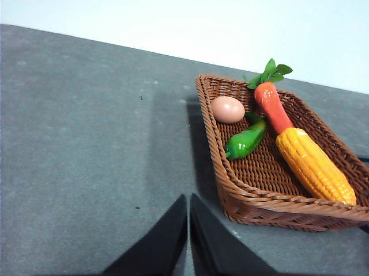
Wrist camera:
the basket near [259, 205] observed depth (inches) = 8.7
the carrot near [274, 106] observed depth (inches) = 16.7
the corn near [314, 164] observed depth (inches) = 12.4
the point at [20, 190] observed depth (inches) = 9.7
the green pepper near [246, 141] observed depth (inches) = 13.5
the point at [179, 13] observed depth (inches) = 25.4
